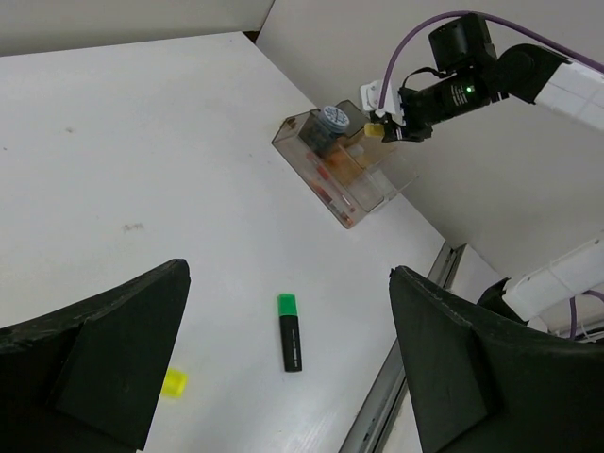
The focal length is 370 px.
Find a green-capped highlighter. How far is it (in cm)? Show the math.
Position in the image: (291, 332)
Edge pixels: (286, 294), (294, 372)
Size in pixels = sqrt((294 - 286)^2 + (372 - 294)^2) = 78 px
Physical size: about 10.5 cm
Distance = focal length * physical size / size in pixels = 370 * 10.5 / 78 = 49.8 cm
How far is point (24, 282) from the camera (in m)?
0.38
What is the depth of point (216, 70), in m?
0.75
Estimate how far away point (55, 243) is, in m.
0.41
